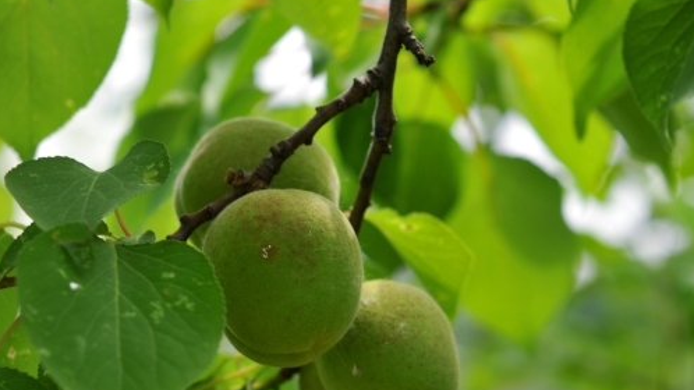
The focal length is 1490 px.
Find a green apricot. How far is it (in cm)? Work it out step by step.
Position in the image: (286, 275)
Endpoints: (273, 191), (298, 364)
Apparent span = sqrt((298 - 273)^2 + (364 - 191)^2) = 175 px
True span: about 3.7 cm
Depth = focal length * true span / apparent span = 1490 * 3.7 / 175 = 31.5 cm
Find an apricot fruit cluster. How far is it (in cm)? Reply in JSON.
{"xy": [318, 295], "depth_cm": 31.9}
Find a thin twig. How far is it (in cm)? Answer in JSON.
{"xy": [363, 82], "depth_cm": 33.9}
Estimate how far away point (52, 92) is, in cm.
40.2
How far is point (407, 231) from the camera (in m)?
0.382
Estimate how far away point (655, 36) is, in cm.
35.9
